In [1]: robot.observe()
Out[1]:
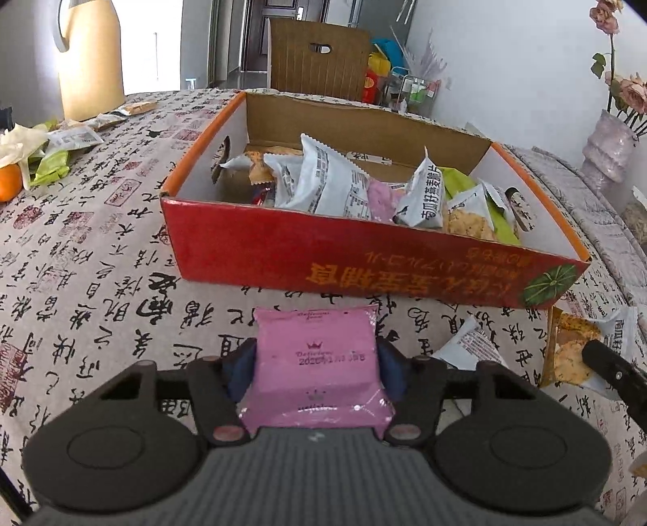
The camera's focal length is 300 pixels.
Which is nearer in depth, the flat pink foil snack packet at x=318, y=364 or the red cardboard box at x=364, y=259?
The flat pink foil snack packet

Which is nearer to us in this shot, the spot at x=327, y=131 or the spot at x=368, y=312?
The spot at x=368, y=312

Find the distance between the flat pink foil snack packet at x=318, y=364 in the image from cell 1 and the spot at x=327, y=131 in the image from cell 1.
29.6 centimeters

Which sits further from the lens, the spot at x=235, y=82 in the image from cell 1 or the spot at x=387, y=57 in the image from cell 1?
The spot at x=235, y=82 in the image from cell 1

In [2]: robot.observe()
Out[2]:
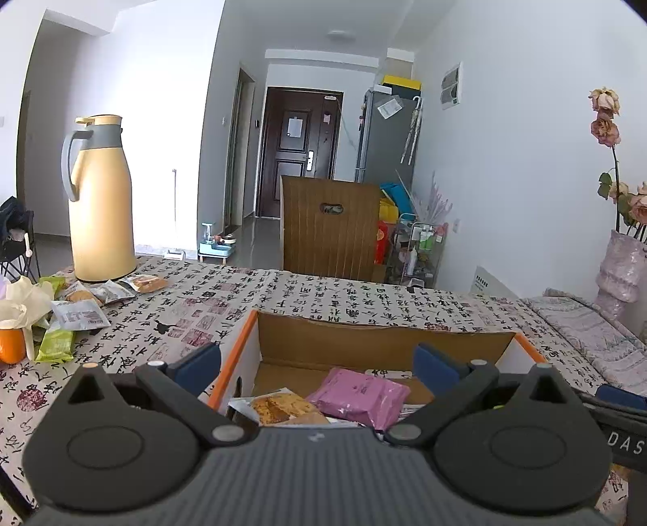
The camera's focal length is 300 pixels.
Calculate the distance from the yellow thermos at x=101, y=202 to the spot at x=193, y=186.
226.5 centimeters

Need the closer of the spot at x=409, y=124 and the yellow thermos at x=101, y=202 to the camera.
The yellow thermos at x=101, y=202

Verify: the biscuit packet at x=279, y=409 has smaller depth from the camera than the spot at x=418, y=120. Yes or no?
Yes

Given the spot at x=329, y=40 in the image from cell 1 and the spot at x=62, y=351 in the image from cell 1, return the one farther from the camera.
The spot at x=329, y=40 in the image from cell 1

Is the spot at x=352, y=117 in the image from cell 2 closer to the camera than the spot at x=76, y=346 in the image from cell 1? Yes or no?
No

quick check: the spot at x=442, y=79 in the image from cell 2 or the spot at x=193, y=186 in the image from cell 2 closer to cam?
The spot at x=442, y=79 in the image from cell 2

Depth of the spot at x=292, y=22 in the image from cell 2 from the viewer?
266.0 centimeters

